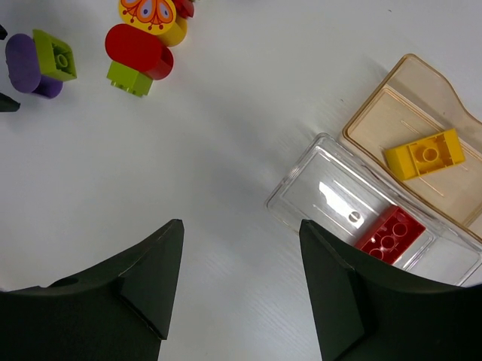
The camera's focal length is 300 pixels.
the red brick less than 4 inches from the end effector fingertips No
